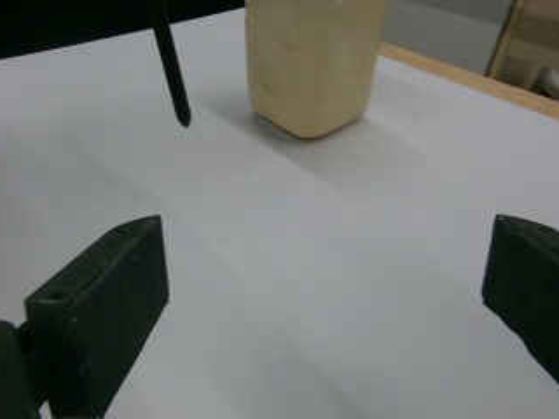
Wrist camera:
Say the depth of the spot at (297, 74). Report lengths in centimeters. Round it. 26 cm
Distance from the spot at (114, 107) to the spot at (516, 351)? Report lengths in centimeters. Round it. 34 cm
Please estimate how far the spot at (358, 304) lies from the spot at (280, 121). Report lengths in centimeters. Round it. 16 cm
